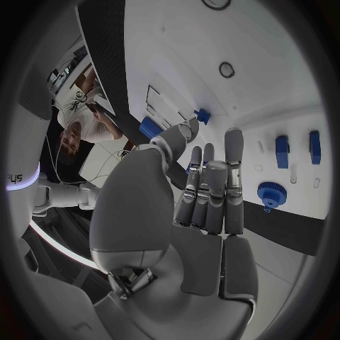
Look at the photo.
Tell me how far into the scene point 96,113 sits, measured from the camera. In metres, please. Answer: 0.575 metres
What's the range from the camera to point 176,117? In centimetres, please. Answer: 13.0 centimetres
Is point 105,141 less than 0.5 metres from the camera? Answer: no
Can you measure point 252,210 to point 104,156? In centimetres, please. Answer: 152.3 centimetres
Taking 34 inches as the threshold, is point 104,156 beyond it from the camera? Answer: yes
